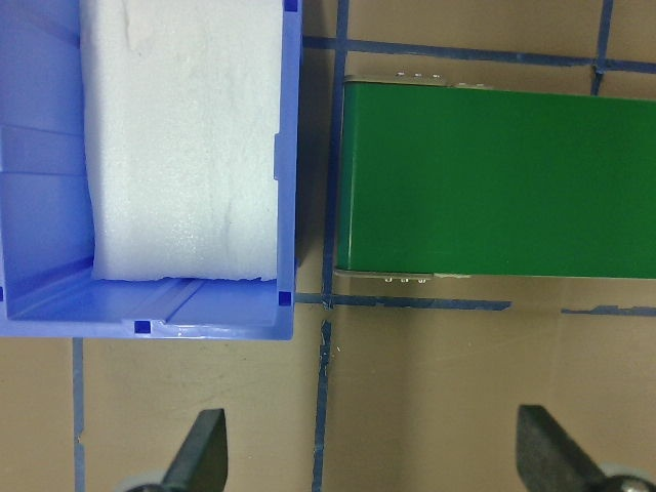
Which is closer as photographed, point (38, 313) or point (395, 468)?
point (38, 313)

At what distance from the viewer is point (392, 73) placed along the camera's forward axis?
0.441 m

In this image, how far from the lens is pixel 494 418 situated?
493mm

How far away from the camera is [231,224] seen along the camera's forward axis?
1.381 ft

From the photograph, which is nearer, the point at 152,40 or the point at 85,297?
the point at 85,297

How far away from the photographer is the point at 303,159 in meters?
0.447

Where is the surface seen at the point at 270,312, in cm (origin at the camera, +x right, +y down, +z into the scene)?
(-4.5, 4.8, 35.1)

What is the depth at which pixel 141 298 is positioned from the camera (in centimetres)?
36.9

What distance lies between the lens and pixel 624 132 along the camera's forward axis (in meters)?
0.388

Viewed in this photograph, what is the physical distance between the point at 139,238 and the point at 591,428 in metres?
0.493

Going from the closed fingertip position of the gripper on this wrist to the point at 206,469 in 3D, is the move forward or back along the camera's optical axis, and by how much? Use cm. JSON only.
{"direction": "back", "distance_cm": 3.6}

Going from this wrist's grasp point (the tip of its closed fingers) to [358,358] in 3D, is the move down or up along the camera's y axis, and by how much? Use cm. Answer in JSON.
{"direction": "down", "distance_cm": 5.3}

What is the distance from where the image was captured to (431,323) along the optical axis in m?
0.475

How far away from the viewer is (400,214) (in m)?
0.385

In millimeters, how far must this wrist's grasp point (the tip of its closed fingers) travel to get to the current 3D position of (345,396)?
334

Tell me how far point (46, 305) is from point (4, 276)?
0.140 feet

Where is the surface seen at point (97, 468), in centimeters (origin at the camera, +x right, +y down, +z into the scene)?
(-23.6, 22.4, 47.9)

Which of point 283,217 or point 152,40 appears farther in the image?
point 152,40

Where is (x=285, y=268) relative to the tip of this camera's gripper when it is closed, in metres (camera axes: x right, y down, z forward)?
(-0.043, -0.044, 0.161)

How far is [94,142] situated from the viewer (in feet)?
1.329

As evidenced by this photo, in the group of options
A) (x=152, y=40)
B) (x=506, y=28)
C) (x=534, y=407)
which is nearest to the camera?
(x=534, y=407)

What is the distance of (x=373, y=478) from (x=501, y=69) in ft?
1.400

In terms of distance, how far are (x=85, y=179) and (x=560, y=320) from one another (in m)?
0.470

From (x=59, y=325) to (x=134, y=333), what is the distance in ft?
0.164

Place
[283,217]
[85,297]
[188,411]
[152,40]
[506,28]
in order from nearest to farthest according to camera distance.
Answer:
1. [283,217]
2. [85,297]
3. [152,40]
4. [506,28]
5. [188,411]

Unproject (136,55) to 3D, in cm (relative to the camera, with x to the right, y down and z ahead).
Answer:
(-16.3, -16.2, 40.0)

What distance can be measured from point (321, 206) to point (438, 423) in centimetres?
25.4
